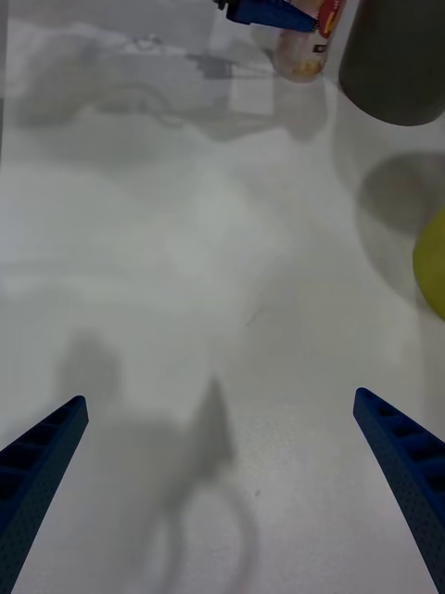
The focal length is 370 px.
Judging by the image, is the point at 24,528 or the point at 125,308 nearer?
the point at 24,528

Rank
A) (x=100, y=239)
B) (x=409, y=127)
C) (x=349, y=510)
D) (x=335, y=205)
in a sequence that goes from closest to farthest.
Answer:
(x=349, y=510) < (x=100, y=239) < (x=335, y=205) < (x=409, y=127)

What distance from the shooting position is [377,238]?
41.1 centimetres

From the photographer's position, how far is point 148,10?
52.0 cm

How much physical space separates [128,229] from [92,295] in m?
0.08

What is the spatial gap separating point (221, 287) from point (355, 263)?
15.2 cm

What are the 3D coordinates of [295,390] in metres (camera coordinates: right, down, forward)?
(0.069, 0.082, 0.330)

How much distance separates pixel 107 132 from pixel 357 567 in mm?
486

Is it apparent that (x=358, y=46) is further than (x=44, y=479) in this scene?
Yes

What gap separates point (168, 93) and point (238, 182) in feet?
0.52

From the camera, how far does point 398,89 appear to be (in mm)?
458

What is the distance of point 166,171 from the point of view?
406 mm

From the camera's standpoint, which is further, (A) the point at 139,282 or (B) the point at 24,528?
(A) the point at 139,282

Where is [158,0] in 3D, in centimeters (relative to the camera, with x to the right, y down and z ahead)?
(-8.9, -44.1, 53.0)

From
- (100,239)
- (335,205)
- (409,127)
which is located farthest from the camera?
(409,127)

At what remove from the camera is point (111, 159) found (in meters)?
0.40

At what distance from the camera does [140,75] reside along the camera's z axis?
1.515 feet

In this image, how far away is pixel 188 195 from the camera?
1.303ft

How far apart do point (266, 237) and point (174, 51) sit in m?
0.31

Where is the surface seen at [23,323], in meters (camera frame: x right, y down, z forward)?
(-0.172, 0.021, 0.320)

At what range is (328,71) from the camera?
0.52m

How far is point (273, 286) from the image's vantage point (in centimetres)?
36.7

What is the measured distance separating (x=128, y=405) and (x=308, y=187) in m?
0.31
